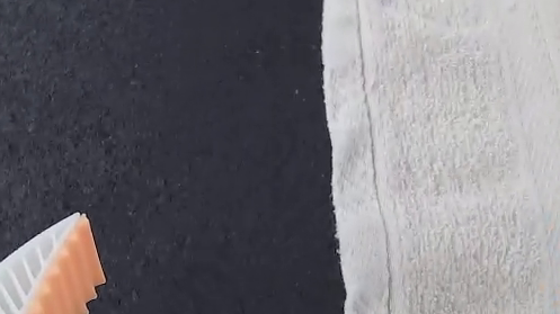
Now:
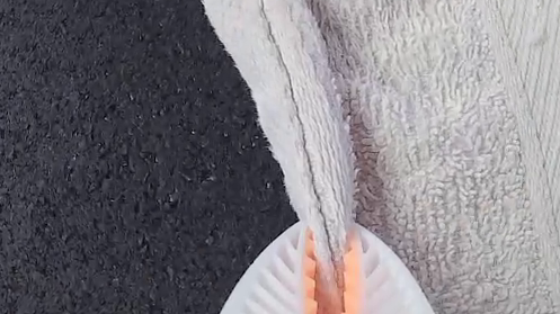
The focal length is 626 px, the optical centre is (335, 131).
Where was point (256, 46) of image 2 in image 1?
out of view
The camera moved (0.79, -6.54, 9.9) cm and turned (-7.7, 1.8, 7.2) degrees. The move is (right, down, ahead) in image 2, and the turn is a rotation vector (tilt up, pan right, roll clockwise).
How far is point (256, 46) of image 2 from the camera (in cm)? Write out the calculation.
Match in image 1: out of view, so can't triangulate
Depth by eye ≈ 12.0 cm
